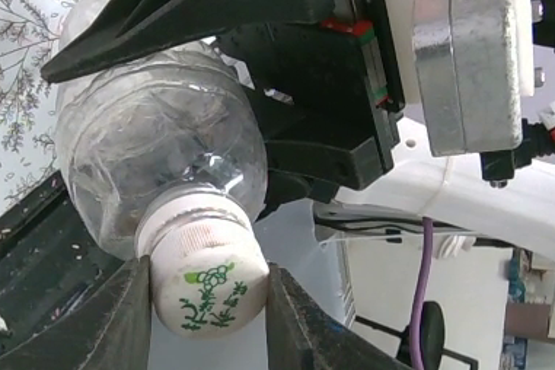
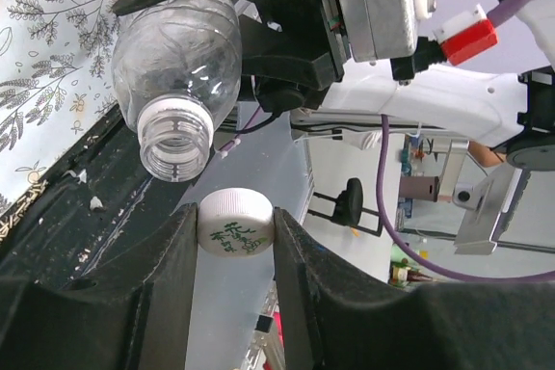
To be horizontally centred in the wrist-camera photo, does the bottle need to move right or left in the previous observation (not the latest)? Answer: right
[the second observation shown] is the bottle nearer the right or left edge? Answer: left
